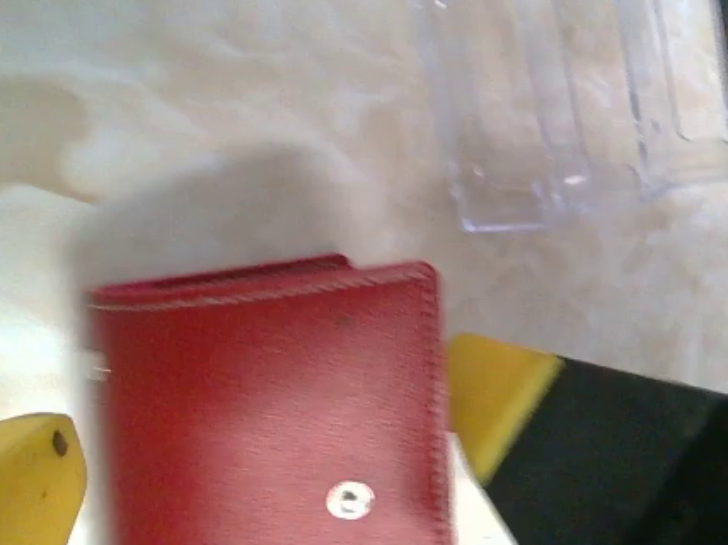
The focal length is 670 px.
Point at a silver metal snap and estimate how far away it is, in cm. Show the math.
Position in the image: (350, 499)
Edges: (326, 499), (374, 499)
Apparent size = 374 - 326 = 48 px
Actual size: about 1.1 cm
Distance from the camera = focal length * actual size / apparent size = 670 * 1.1 / 48 = 15.4 cm
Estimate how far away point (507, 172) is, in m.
0.256
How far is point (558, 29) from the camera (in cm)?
28.0
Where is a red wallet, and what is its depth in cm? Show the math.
Position in the image: (275, 414)
Edges: (107, 448), (444, 430)
Apparent size = sqrt((444 - 107)^2 + (448 - 430)^2) = 337 px
Actual size: about 7.6 cm
Distance from the camera = focal length * actual size / apparent size = 670 * 7.6 / 337 = 15.1 cm
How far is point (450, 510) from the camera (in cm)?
16.4
